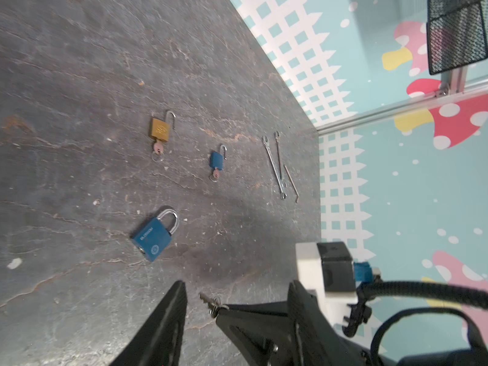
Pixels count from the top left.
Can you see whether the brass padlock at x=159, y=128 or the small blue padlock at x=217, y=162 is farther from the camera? The small blue padlock
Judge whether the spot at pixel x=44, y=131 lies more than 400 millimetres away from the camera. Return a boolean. False
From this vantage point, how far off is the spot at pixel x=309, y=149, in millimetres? 776 millimetres
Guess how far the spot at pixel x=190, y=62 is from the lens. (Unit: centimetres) 34.6 centimetres
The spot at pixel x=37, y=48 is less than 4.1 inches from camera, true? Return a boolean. False
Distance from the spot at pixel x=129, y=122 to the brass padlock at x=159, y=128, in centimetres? 3.7 centimetres
